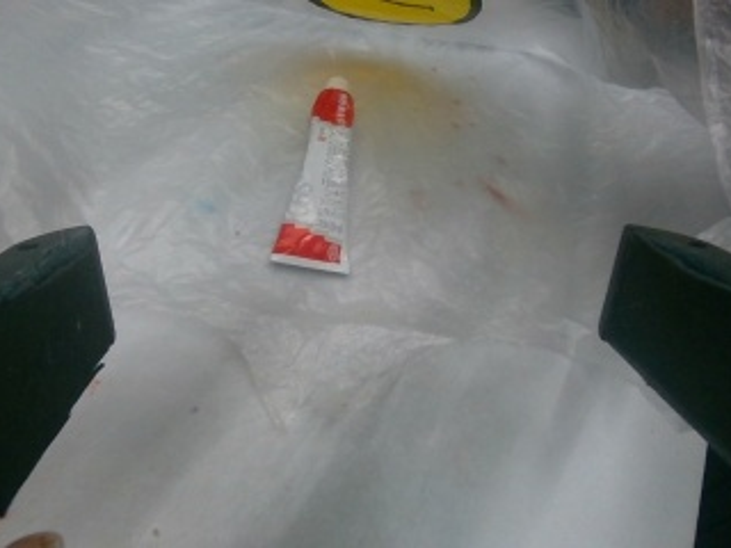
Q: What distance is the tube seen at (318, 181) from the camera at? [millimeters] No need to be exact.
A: 234 mm.
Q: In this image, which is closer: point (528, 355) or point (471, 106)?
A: Point (528, 355).
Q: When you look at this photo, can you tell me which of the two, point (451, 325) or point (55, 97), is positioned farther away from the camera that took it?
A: Point (55, 97).
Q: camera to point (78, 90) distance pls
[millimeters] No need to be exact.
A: 252 mm.
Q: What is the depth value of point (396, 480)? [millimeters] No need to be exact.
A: 165 mm.
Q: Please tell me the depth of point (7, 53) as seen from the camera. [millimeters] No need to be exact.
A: 254 mm.
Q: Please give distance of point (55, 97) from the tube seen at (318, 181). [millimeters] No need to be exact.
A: 146 mm.
